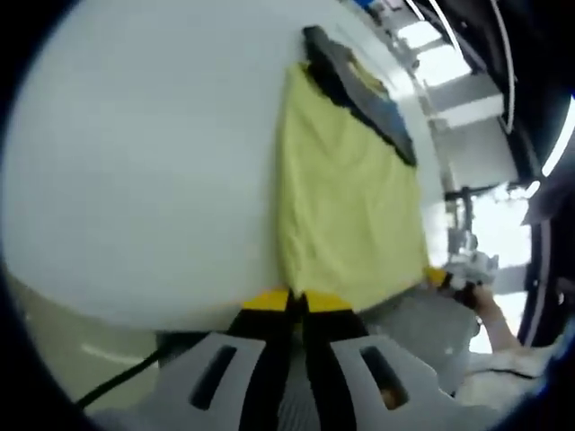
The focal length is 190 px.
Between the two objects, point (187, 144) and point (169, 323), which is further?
point (187, 144)

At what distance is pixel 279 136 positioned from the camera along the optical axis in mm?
145

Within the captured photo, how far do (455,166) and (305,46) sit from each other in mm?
4842

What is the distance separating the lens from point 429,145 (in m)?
0.630

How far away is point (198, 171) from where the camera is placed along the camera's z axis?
0.340 feet

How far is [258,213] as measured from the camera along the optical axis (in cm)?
12.6

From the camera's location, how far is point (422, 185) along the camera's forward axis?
1.359 feet

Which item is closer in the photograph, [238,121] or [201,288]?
[201,288]

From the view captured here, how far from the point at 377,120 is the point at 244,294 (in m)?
0.294

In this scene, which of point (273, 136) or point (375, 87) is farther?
point (375, 87)

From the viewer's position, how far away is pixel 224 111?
0.385 feet

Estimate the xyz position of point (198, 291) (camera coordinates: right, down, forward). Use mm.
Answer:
(-56, 47, 94)

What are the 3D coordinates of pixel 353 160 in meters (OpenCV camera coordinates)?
(0.065, -0.056, 0.201)

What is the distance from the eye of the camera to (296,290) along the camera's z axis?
122mm

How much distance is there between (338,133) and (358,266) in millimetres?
142

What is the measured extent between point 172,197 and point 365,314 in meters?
0.226

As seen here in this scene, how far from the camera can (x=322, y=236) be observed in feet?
0.502

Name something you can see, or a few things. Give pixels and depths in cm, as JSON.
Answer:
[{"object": "wide round white table", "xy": [144, 153], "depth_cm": 8.2}, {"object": "pale yellow cloth garment", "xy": [346, 211], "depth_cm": 18.0}]
